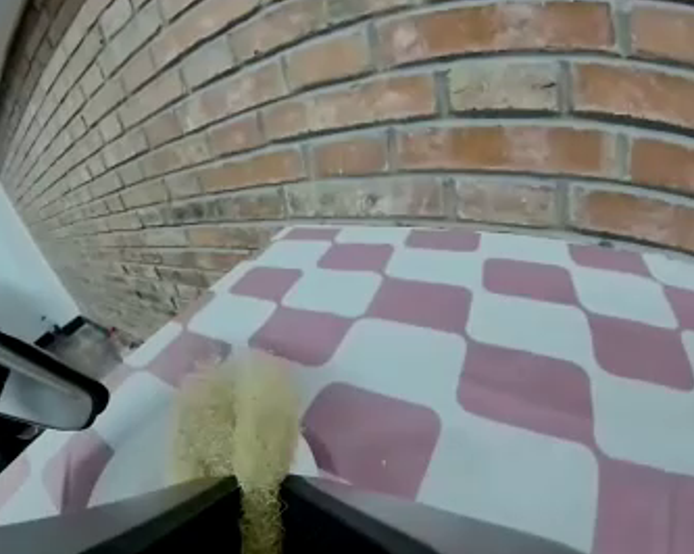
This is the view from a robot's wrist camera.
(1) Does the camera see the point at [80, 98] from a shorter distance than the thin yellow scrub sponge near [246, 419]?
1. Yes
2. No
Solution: 2
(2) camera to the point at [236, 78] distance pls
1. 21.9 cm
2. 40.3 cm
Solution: 2
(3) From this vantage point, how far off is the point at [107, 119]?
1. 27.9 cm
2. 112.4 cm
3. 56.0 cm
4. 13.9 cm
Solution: 3
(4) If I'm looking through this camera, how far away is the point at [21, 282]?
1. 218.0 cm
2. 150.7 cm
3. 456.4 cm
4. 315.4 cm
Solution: 2
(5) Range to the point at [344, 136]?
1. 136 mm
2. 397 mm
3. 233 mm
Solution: 2
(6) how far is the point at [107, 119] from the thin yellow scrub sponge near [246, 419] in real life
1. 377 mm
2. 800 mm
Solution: 2
